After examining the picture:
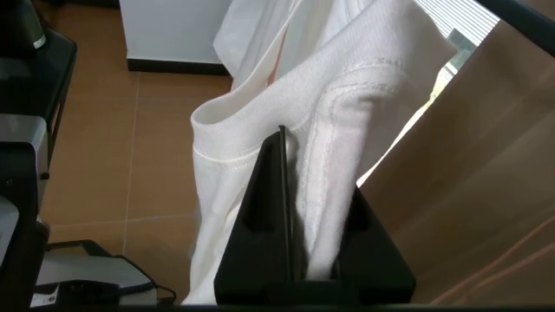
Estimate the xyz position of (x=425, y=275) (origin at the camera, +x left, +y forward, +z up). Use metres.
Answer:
(-0.426, 0.778, -0.338)

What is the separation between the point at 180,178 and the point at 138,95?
651 millimetres

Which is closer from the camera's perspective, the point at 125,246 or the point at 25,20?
the point at 25,20

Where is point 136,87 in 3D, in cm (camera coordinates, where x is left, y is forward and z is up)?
(83.5, 167.9, 41.5)

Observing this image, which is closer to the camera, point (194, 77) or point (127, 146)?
point (127, 146)

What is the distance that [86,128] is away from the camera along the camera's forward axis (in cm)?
141.3

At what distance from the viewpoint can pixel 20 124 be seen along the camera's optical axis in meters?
0.38

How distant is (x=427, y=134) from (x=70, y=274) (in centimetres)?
108.3

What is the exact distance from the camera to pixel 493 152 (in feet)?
1.83

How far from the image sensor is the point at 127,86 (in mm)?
1667

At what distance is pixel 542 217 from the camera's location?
0.50 m

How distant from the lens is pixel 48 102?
1.357 ft

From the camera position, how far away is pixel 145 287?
2.704 feet

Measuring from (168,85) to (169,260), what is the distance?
1102mm

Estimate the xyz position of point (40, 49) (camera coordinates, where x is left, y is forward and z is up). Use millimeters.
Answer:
(381, 447, 172)

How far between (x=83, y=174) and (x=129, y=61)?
80.8 centimetres

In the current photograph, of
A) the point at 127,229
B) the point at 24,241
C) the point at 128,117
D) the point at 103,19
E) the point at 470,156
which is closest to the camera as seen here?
the point at 24,241

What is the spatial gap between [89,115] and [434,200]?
63.82 inches

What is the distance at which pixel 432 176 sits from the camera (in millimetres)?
739

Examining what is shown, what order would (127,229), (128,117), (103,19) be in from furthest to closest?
(103,19) > (128,117) > (127,229)

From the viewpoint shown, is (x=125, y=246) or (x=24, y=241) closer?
(x=24, y=241)

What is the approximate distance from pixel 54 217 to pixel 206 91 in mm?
1049

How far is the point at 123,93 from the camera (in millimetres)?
1625
